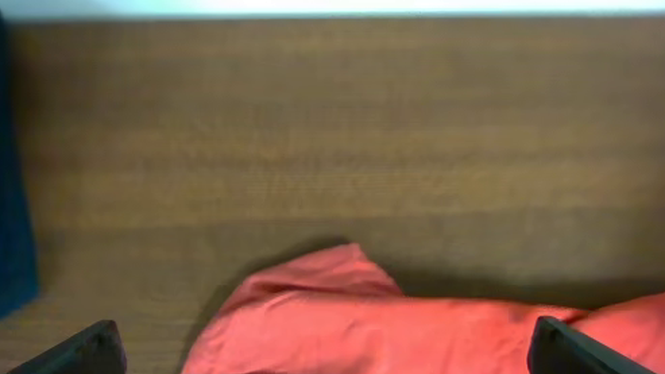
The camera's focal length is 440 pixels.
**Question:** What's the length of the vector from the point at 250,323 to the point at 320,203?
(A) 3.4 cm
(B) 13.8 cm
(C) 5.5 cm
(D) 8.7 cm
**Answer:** D

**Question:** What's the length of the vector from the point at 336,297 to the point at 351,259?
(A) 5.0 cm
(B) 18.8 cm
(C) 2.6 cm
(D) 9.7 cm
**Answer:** C

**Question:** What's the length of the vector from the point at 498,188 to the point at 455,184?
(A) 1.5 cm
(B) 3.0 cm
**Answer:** B

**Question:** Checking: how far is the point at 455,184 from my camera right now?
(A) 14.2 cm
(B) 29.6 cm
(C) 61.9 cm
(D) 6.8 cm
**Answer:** B

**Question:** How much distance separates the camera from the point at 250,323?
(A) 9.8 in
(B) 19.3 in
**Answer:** A

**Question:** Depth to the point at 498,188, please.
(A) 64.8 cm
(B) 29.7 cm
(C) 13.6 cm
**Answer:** B

